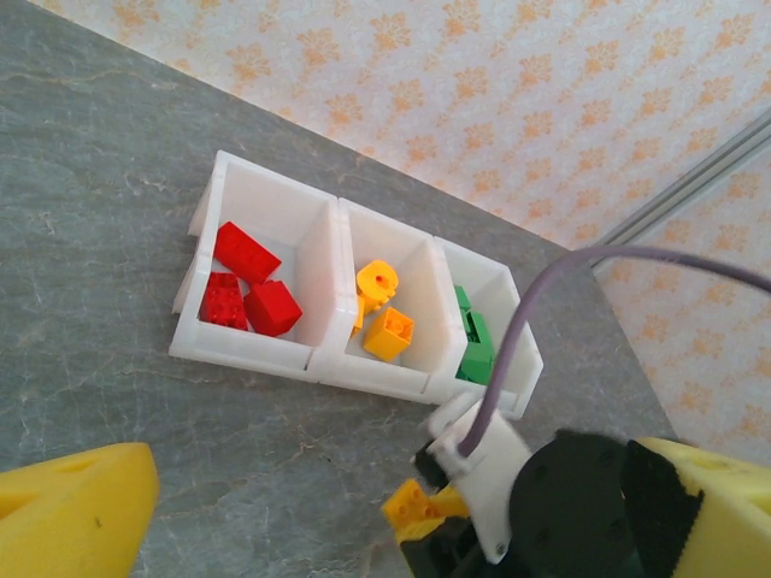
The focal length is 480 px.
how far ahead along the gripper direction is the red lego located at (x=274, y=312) approx. 28.5 cm
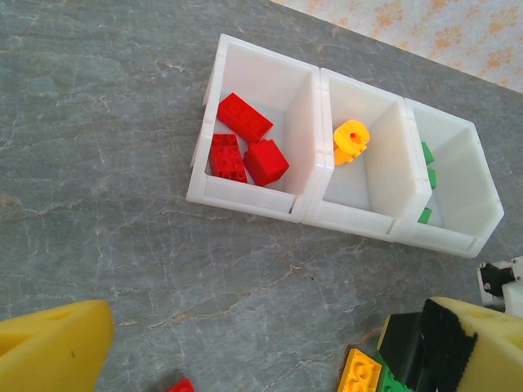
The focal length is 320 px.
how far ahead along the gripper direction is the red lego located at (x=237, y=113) approx. 31.2 cm
